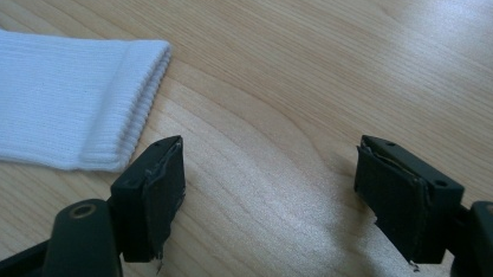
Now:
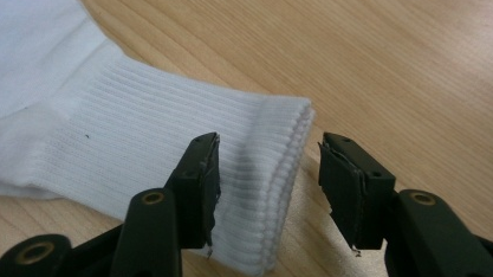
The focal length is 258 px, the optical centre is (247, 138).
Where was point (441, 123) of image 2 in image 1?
[297, 50]
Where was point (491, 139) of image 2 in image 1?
[338, 57]
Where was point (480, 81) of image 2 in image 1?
[331, 16]
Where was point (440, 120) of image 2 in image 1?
[296, 47]
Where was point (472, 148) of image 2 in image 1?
[322, 66]
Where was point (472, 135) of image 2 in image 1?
[323, 56]
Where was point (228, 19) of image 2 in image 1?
out of view
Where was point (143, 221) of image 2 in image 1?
on the gripper
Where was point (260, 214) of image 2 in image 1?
moved
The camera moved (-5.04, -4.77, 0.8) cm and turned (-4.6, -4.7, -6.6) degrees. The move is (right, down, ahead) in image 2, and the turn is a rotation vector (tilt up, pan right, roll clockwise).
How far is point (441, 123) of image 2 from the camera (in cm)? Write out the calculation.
Same point in image 1: (297, 50)
Lens distortion: small
With the camera's turn undone = (297, 50) rotated by (4.6, 4.7, 6.6) degrees = (333, 32)
Shift in x = 333 − 441 = -108 px
Pixels from centre = 333 − 247 = 86 px
Depth = (focal length × move right − pixels from centre × move ahead) ÷ shift = (258 × (-5.04) − 86 × 0.8) ÷ (-108) = (-1300.32 − 68.8) ÷ (-108) = -1369.12 ÷ (-108) = 12.7 cm
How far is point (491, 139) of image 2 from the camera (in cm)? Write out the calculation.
Same point in image 1: (338, 57)
Lens distortion: small
With the camera's turn undone = (338, 57) rotated by (4.6, 4.7, 6.6) degrees = (376, 43)
Shift in x = 376 − 491 = -115 px
Pixels from centre = 376 − 247 = 129 px
Depth = (focal length × move right − pixels from centre × move ahead) ÷ shift = (258 × (-5.04) − 129 × 0.8) ÷ (-115) = (-1300.32 − 103.2) ÷ (-115) = -1403.52 ÷ (-115) = 12.2 cm
